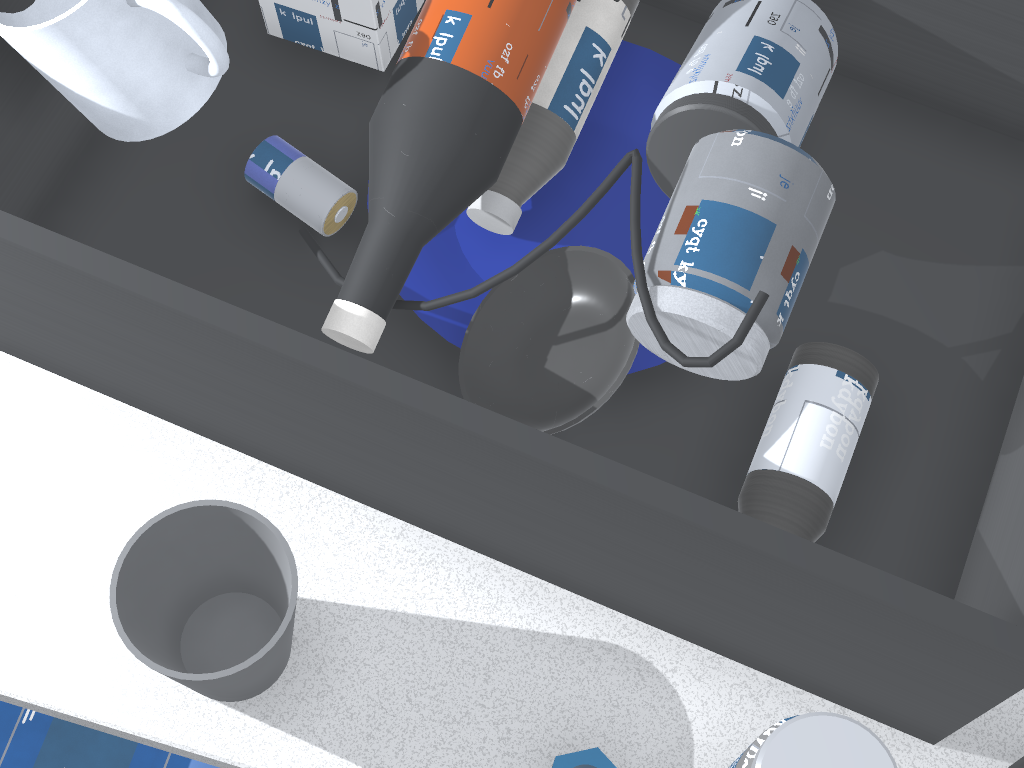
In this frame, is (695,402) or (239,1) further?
(239,1)

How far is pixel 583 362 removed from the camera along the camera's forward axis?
0.81 m

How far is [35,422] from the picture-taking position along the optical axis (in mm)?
842

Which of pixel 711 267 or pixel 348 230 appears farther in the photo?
pixel 348 230

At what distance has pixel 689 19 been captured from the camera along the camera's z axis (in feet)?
3.19

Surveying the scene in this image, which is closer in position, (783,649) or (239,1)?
(783,649)

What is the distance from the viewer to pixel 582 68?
875 millimetres

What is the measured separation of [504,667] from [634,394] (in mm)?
176

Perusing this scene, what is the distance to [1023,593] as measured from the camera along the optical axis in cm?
67.8

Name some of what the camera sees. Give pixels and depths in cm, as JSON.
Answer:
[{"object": "jar", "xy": [733, 248], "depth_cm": 71.9}]

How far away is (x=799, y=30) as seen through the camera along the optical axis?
84.5 centimetres

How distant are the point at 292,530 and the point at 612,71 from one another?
35.1cm

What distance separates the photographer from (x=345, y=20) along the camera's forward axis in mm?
905

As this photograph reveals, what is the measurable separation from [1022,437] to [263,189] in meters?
0.46

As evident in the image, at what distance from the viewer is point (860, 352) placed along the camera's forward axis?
878mm

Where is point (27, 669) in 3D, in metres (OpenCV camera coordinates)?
(-0.256, 0.151, 0.785)

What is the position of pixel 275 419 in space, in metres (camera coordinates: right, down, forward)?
(-0.122, 0.018, 0.765)

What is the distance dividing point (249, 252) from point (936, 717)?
18.35 inches
